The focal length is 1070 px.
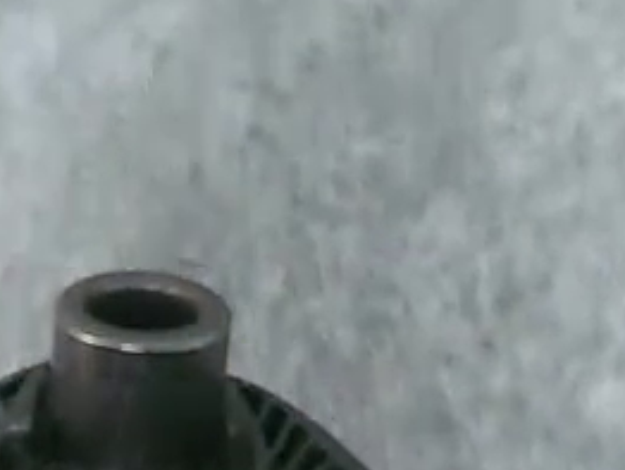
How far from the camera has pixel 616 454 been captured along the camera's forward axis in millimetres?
167

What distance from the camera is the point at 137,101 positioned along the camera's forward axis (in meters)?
0.19

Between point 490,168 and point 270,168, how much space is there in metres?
0.04

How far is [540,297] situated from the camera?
0.17 m

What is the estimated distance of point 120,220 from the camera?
175 mm

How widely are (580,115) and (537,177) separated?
0.047 feet

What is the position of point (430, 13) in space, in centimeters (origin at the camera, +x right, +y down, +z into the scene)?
(2.1, -4.0, 19.5)

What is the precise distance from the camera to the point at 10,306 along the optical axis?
16.6 centimetres

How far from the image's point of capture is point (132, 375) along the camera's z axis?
0.358ft

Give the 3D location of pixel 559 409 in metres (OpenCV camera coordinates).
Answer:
(0.037, 0.026, 0.169)

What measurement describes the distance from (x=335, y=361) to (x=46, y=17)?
8.2 centimetres

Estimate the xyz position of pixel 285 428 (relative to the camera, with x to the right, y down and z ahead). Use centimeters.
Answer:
(-0.3, 2.1, 11.8)

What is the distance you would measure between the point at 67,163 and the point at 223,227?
2.8 centimetres

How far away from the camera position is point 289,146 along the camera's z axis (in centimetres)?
18.3

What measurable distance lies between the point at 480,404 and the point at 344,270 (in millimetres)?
29

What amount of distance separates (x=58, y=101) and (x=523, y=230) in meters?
0.08

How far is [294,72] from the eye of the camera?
0.621 ft

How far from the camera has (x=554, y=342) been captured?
0.17m
